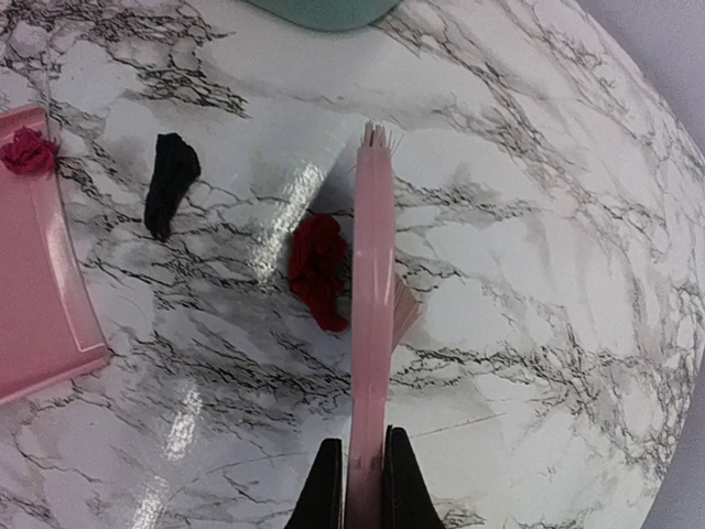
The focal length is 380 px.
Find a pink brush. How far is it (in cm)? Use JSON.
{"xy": [380, 325], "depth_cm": 8.5}
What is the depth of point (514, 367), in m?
0.226
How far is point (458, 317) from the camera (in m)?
0.216
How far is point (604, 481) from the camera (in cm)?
25.3
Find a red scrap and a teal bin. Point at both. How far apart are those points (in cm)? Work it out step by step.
Red scrap: at (320, 248), depth: about 18.7 cm
Teal bin: at (324, 15), depth: about 18.4 cm
Offset across the image: about 13.2 cm
Depth offset = 18.7 - 18.4 = 0.3 cm
Distance = sqrt(offset across the image^2 + depth offset^2) = sqrt(13.2^2 + 0.3^2) = 13.2 cm
